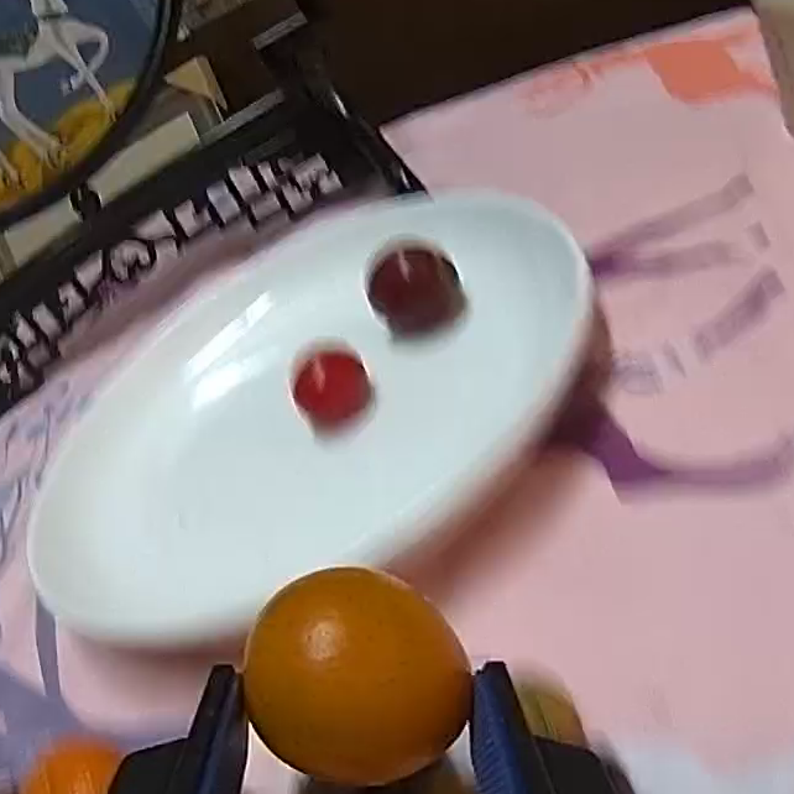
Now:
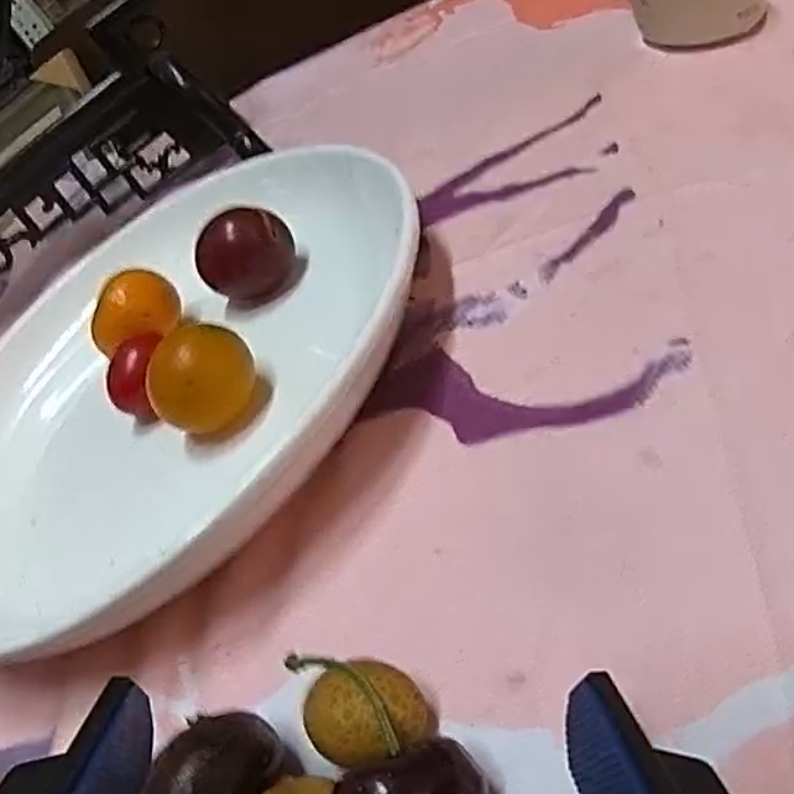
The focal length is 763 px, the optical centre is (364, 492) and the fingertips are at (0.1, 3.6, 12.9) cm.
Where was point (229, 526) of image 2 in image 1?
[395, 539]
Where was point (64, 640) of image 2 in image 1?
[216, 626]
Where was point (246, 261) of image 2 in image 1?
[414, 296]
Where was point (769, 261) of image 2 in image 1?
out of view
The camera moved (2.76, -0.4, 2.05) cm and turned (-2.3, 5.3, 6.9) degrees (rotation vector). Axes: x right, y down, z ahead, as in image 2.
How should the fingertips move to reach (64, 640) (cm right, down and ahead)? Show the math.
Match in image 1: (216, 626)
Lens distortion: too large to triangulate
Depth by eye ≈ 19.2 cm
Right of the camera ≈ -8.1 cm
Down from the camera ≈ 4.0 cm
Offset = (right, down, depth) - fingertips = (-8.1, 4.0, 19.2) - (0.1, 3.6, 12.9) = (-8.2, 0.4, 6.3) cm
If I closed now, would that point be between the fingertips? no
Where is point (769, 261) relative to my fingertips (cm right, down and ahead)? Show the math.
Match in image 1: out of view, so can't triangulate
Depth by eye ≈ 18.4 cm
Right of the camera ≈ 11.3 cm
Down from the camera ≈ -6.5 cm
Offset = (right, down, depth) - fingertips = (11.3, -6.5, 18.4) - (0.1, 3.6, 12.9) = (11.2, -10.1, 5.5) cm
If I closed now, would that point be between the fingertips? no
